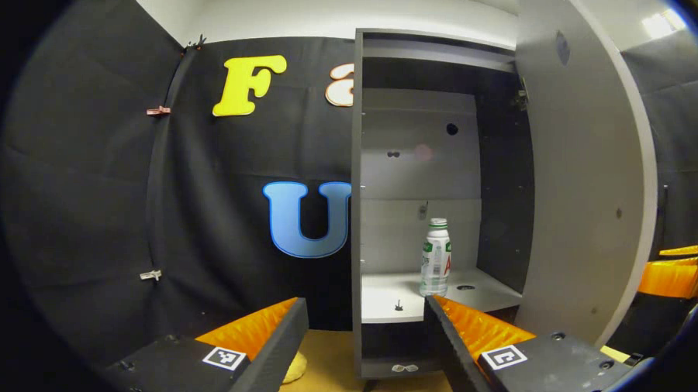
Q: From this vantage point, how far off is pixel 474,302?
(A) 70.1 centimeters
(B) 112.5 centimeters
(C) 27.3 centimeters
(D) 43.7 centimeters
A: D
Q: From this vantage point, how far off is pixel 441,134?
(A) 47.4 centimeters
(B) 67.5 centimeters
A: B
Q: From this vantage point, how far off is pixel 247,266?
(A) 45.1 centimeters
(B) 82.8 centimeters
(C) 152.0 centimeters
A: B
Q: From this vantage point, how far off is pixel 457,181?
(A) 30.3 centimeters
(B) 45.0 centimeters
(C) 67.0 centimeters
A: C
Q: From this vantage point, how far off is pixel 506,248?
(A) 27.1 centimeters
(B) 94.1 centimeters
(C) 175.3 centimeters
(D) 50.5 centimeters
A: D
Q: From this vantage point, how far off is pixel 362,289?
(A) 12.9 centimeters
(B) 6.2 centimeters
(C) 27.1 centimeters
(D) 56.6 centimeters
A: D
